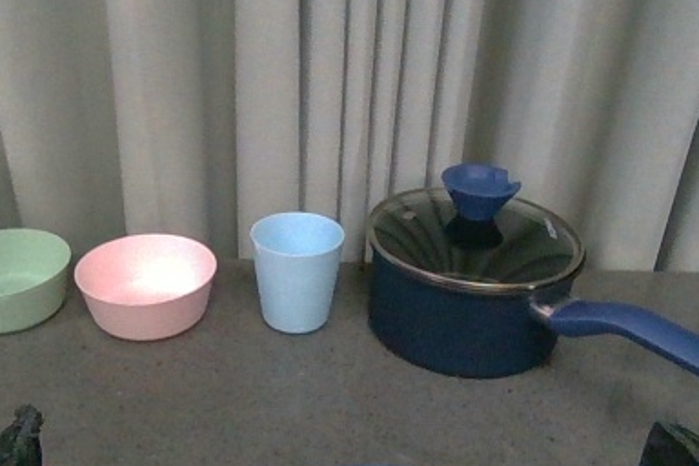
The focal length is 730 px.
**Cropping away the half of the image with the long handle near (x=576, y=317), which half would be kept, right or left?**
Left

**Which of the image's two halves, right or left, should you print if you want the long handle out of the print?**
Left

